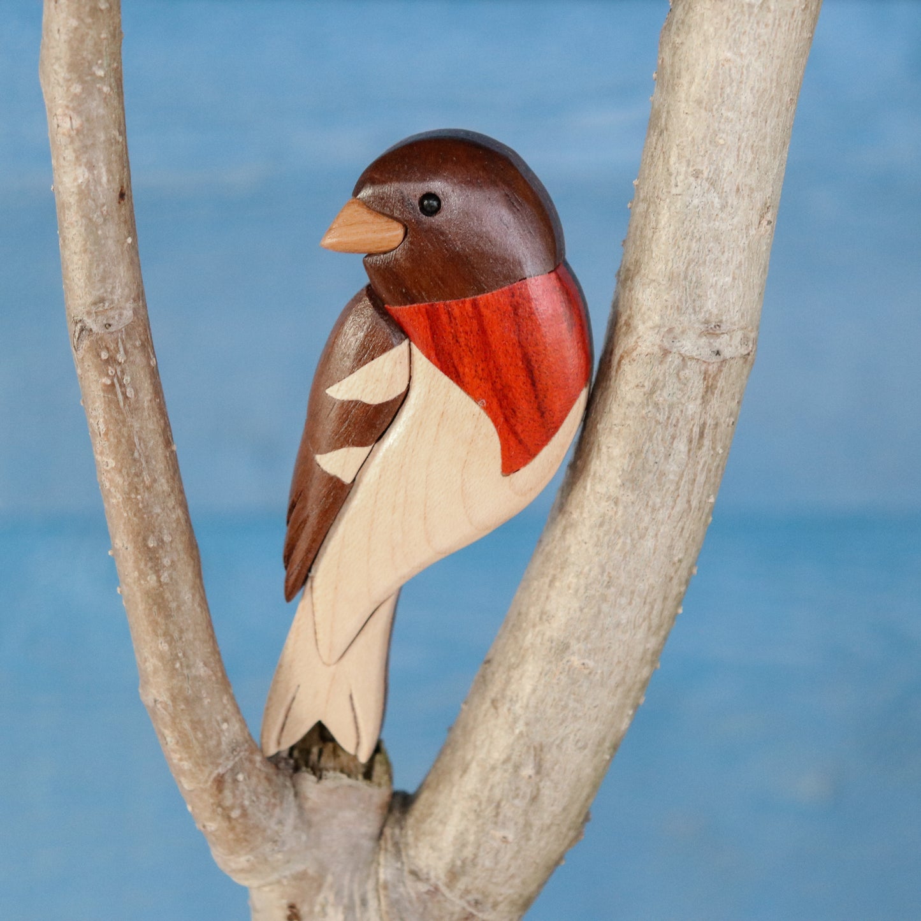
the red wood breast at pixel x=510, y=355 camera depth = 274 mm.
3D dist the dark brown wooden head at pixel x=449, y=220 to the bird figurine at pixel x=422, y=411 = 33 mm.
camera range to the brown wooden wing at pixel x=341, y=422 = 282 mm.
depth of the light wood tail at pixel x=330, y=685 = 309 mm.
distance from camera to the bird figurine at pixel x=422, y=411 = 280 mm.
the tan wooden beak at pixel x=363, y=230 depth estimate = 271 mm.
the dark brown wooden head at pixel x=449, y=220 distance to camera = 267 mm.
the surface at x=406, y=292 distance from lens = 274 mm.
